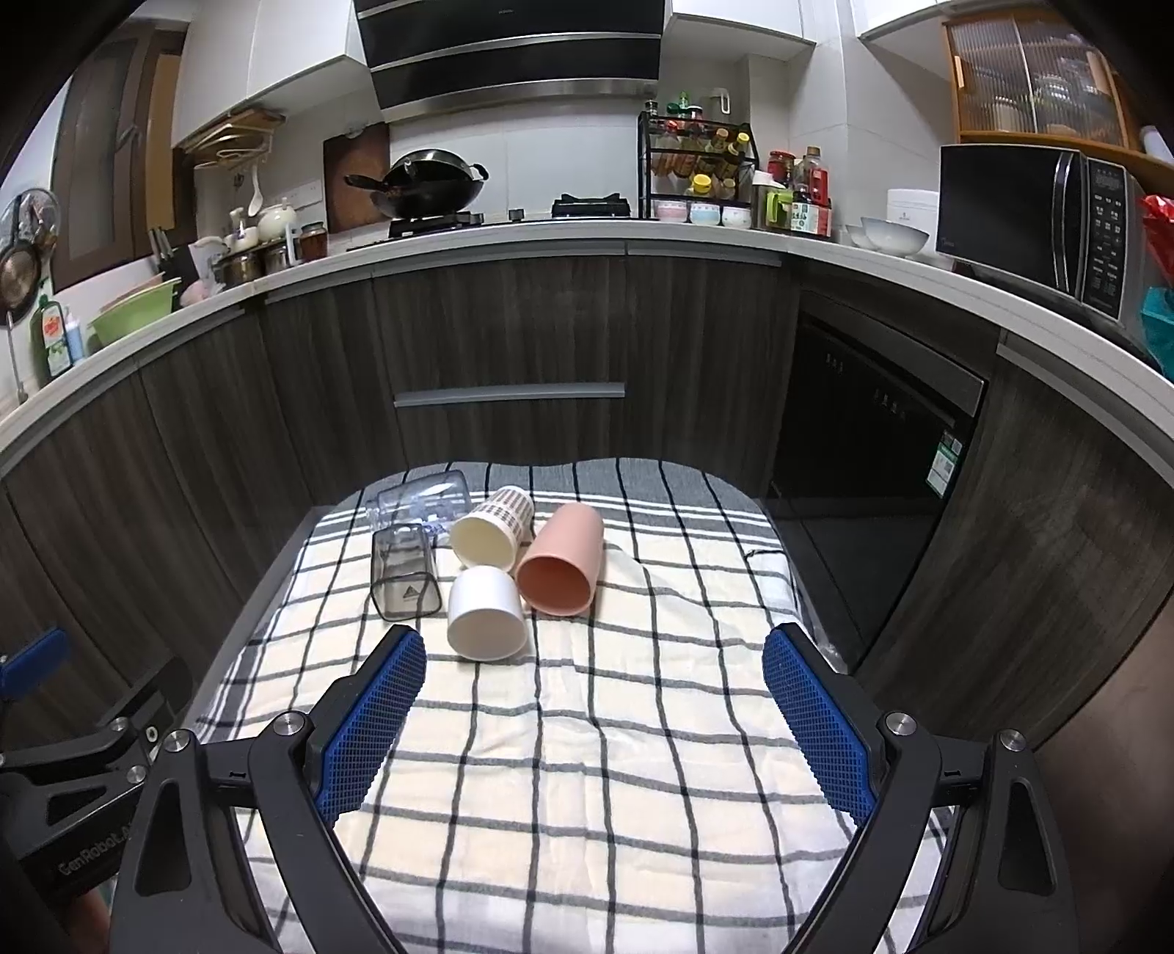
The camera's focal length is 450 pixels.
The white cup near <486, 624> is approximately 6 cm in width.
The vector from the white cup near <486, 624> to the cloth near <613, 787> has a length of 17 cm.
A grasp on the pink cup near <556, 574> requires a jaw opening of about 7 cm.
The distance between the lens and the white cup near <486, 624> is 36 cm.
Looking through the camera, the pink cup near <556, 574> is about 44 cm away.
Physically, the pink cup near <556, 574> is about 12 cm in length.
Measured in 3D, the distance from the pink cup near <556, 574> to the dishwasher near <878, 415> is 60 cm.
